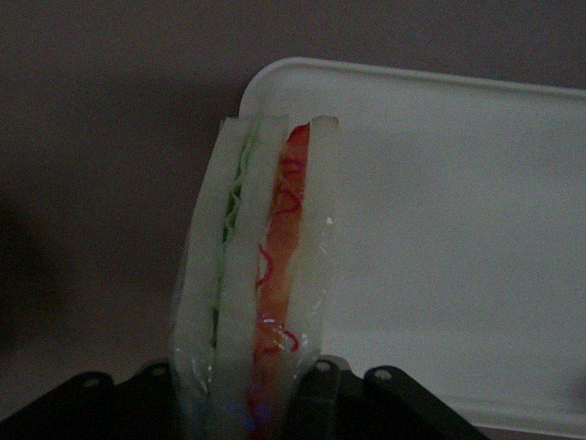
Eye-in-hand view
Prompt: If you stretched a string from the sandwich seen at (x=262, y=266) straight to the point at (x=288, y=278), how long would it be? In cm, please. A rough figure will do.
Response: 1

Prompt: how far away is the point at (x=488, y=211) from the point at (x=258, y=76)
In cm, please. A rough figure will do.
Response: 17

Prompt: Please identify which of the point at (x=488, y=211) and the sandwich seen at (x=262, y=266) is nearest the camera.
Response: sandwich seen at (x=262, y=266)

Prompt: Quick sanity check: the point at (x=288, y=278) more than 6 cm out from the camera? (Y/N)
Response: Y

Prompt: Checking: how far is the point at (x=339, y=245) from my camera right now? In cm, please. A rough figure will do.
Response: 25

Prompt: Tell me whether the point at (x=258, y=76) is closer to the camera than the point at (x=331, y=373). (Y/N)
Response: N

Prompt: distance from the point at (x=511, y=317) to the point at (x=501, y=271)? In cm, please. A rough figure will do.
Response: 4

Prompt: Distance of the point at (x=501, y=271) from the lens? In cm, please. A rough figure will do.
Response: 25

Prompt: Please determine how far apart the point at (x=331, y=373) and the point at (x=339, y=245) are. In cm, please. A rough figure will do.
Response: 14

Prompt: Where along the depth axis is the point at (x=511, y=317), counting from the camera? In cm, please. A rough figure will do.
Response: 27

